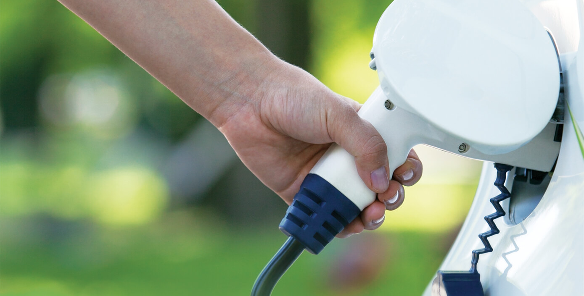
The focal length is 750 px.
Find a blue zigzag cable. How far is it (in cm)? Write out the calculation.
Pixel: (493, 216)
Endpoints: (476, 271), (507, 165)
Apparent span = √((507 − 476)² + (271 − 165)²) = 110 px
Real span ≈ 7.2 cm
Distance = focal length × real span ÷ apparent span = 750 × 7.2 ÷ 110 = 49.1 cm
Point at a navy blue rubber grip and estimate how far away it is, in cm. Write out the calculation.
Pixel: (318, 214)
Endpoints: (297, 239), (337, 189)
Apparent span = √((337 − 297)² + (239 − 189)²) = 64 px
Real span ≈ 4.4 cm
Distance = focal length × real span ÷ apparent span = 750 × 4.4 ÷ 64 = 51.6 cm
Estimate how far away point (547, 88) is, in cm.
41.8
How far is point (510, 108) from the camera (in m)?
0.415
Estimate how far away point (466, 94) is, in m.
0.415
